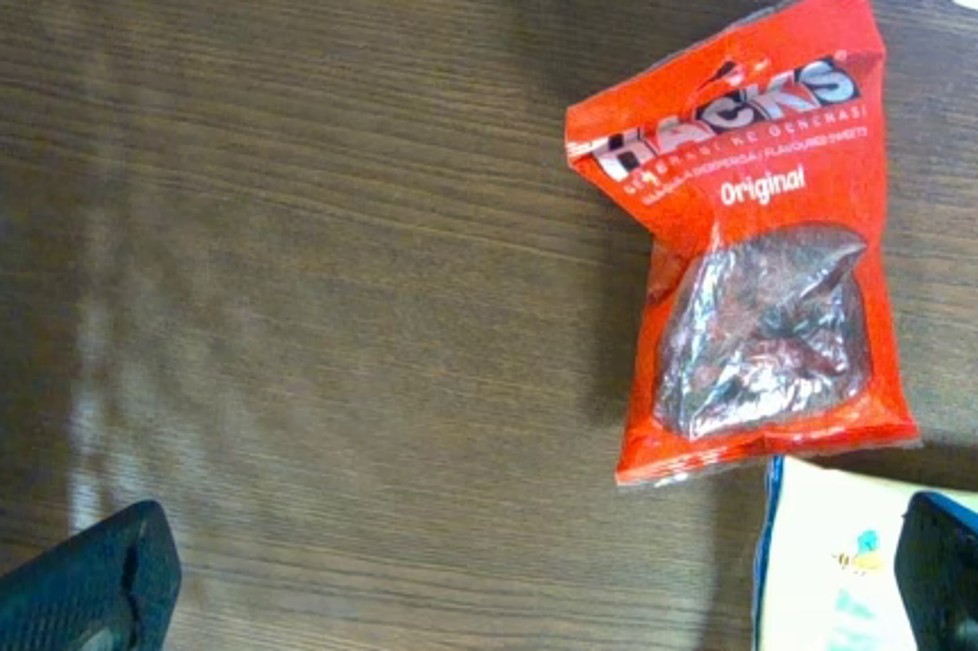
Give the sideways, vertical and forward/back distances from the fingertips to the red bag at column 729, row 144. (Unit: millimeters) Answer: Right: 57 millimetres, up: 11 millimetres and forward: 145 millimetres
